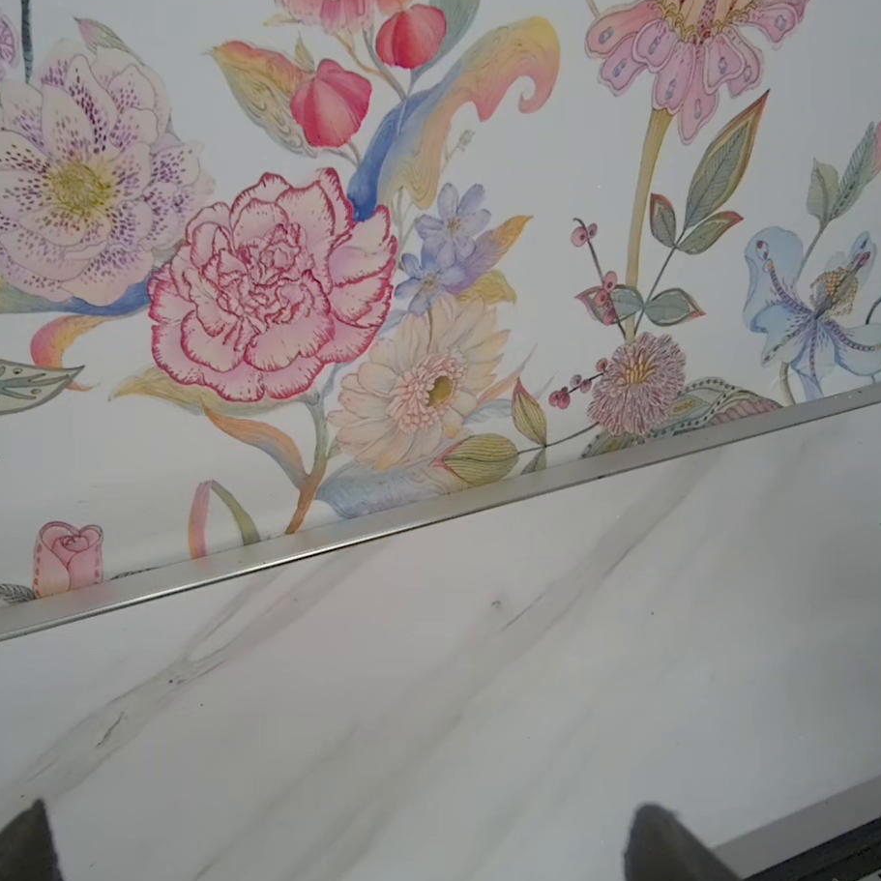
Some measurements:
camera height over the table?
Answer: ~32.2 cm.
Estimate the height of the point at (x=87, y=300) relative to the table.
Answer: ~17.1 cm.
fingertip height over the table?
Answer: ~22.3 cm.
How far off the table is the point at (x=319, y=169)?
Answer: ~21.8 cm.
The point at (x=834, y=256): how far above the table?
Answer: ~10.1 cm.
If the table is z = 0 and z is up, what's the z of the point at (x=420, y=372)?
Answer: ~8.3 cm.
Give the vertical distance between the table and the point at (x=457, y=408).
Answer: ~4.9 cm.
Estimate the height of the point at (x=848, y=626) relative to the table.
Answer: ~0.0 cm.
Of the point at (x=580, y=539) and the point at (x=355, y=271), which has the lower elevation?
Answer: The point at (x=580, y=539).
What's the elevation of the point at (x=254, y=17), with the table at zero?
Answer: ~28.8 cm.
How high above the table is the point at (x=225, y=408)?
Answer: ~8.9 cm.
